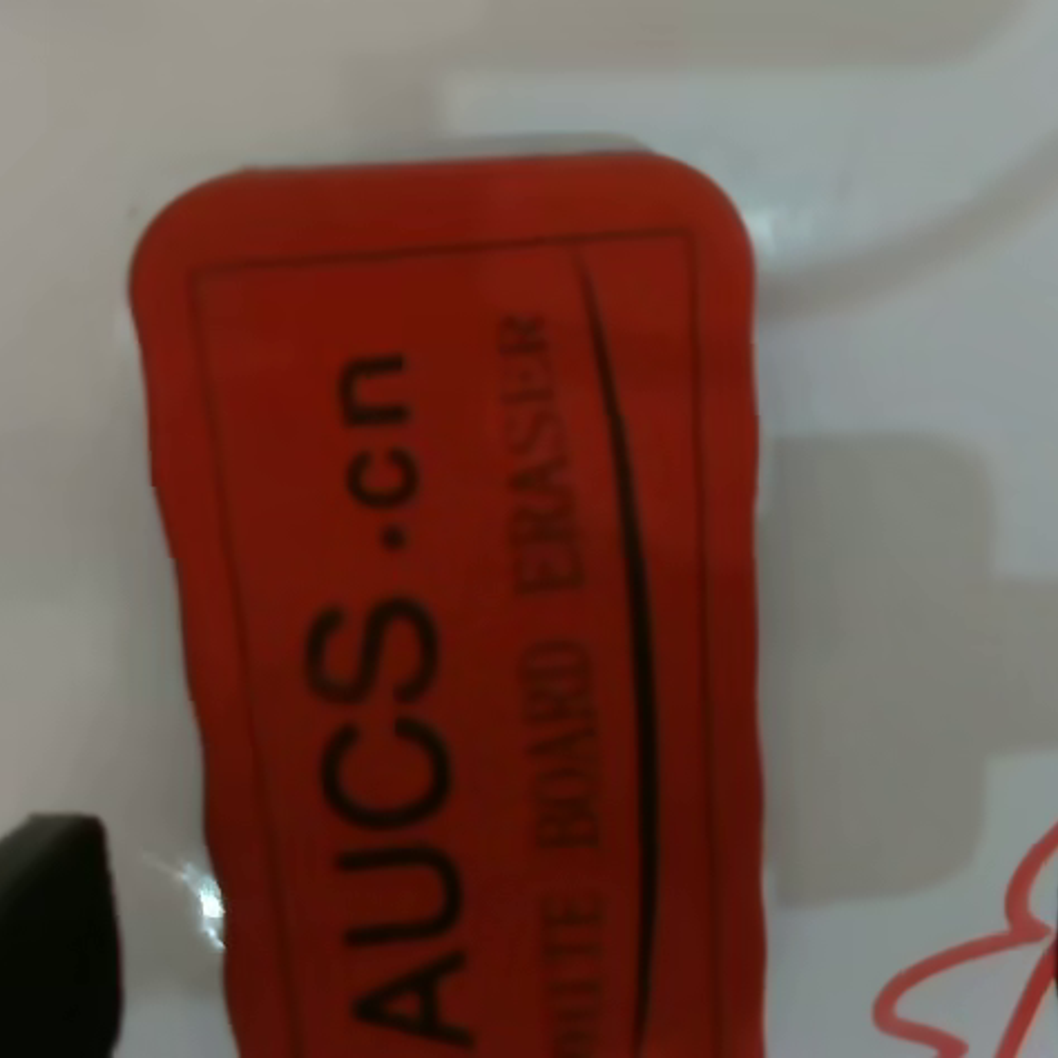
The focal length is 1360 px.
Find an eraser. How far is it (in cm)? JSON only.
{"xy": [445, 614], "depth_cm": 12.3}
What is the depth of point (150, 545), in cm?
14.0
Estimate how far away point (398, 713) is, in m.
0.124
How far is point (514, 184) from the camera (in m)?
0.116
